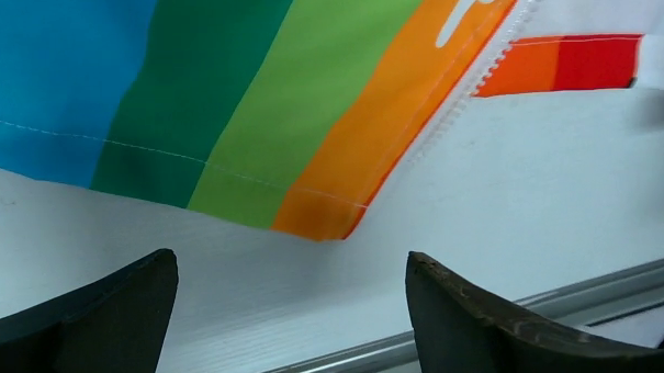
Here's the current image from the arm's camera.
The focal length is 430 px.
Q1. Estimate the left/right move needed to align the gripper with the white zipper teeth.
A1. 8.3 cm to the right

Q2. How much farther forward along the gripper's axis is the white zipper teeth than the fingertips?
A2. 7.4 cm

